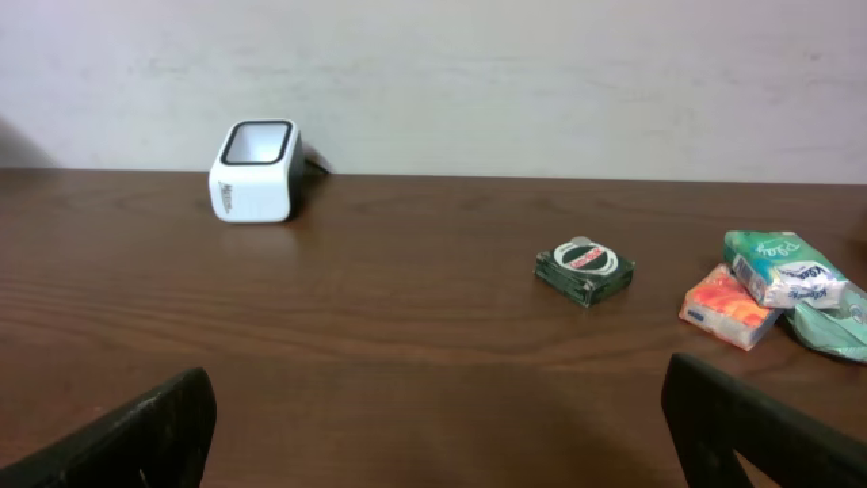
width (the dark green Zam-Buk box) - 70 millimetres
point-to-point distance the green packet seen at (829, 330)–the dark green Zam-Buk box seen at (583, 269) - 175 millimetres
